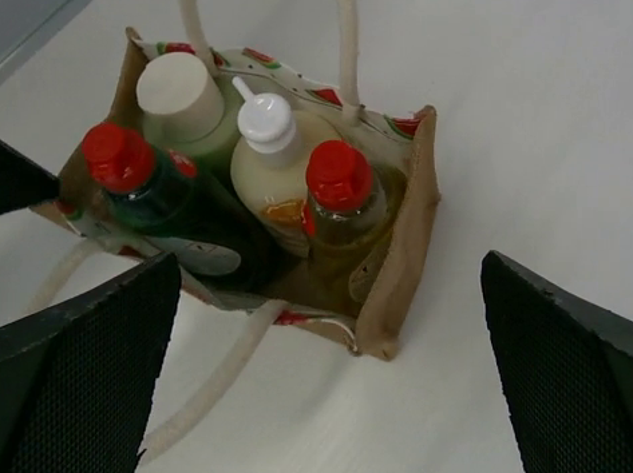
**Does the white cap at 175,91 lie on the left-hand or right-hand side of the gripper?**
Left.

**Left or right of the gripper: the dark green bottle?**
Left.

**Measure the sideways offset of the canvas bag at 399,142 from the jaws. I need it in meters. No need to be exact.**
0.04m to the right.

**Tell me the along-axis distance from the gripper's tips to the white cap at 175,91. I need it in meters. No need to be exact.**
0.17m.

